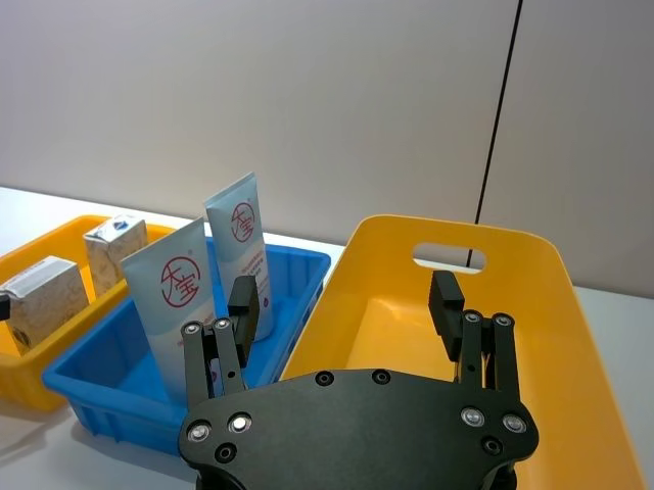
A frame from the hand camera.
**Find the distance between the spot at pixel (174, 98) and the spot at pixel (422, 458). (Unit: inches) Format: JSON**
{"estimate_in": 22.3}

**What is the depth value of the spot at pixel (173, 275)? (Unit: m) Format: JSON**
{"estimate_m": 0.288}

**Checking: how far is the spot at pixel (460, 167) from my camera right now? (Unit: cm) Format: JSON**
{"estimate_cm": 46.7}

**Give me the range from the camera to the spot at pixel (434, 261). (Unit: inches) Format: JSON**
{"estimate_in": 21.8}

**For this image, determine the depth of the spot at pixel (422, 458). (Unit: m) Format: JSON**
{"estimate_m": 0.097}

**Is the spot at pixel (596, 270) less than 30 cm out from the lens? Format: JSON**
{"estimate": false}

